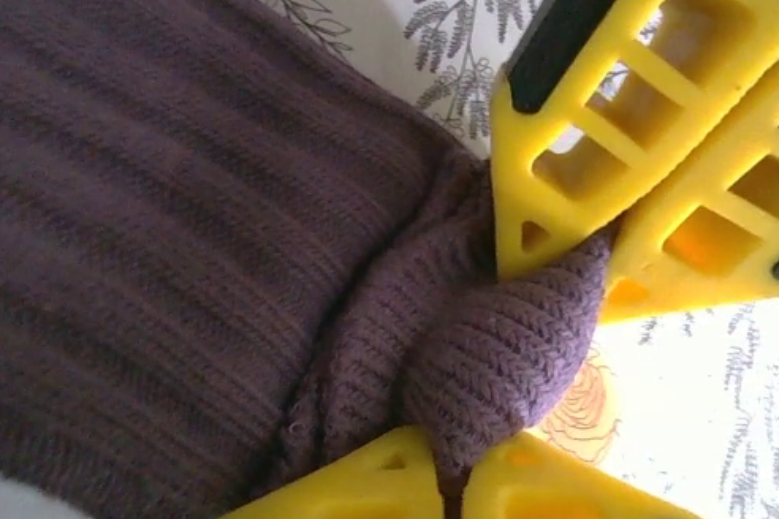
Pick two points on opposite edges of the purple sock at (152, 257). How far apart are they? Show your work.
Real size ≈ 8.1 cm
Edge pixels: (3, 473), (306, 37)
Size in pixels = sqrt((306 - 3)^2 + (473 - 37)^2) = 531 px
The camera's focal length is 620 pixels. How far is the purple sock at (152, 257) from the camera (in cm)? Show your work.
Depth = focal length * real size / size in pixels = 620 * 8.1 / 531 = 9.5 cm
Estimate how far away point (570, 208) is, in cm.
9.1
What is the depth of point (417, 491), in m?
0.070
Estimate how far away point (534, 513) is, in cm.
6.9
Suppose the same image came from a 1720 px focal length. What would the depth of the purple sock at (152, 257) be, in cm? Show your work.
Depth = focal length * real size / size in pixels = 1720 * 8.1 / 531 = 26.2 cm
